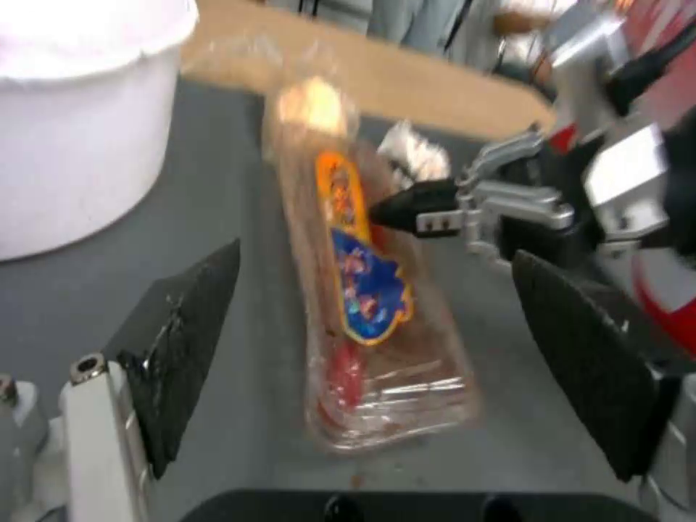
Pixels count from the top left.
<question>Estimate the distance from the camera to the crumpled white tissue @ [412, 151]. Answer in mm. No need to be exact.</question>
<answer>378 mm.</answer>
<question>Estimate the distance from the camera to the spot at pixel [223, 134]. Answer in mm. No need to be exact.</question>
<answer>324 mm.</answer>
<question>Estimate the distance from the camera to the spot at pixel [84, 320]. Answer in mm. No need to be exact.</question>
<answer>188 mm.</answer>
<question>Estimate the distance from the camera to the spot at pixel [251, 362]. Answer in mm. No need to be exact.</question>
<answer>205 mm.</answer>
<question>Estimate the distance from the camera to the spot at pixel [77, 381]. Answer in mm. No need to be exact.</question>
<answer>70 mm.</answer>
<question>Estimate the distance from the camera to the spot at pixel [67, 348]. Answer in mm. No need to be exact.</question>
<answer>177 mm.</answer>
<question>Estimate the real-world distance between the crumpled white tissue @ [412, 151] and the spot at pixel [251, 362]. Answer in mm. No need to be exact.</question>
<answer>251 mm.</answer>
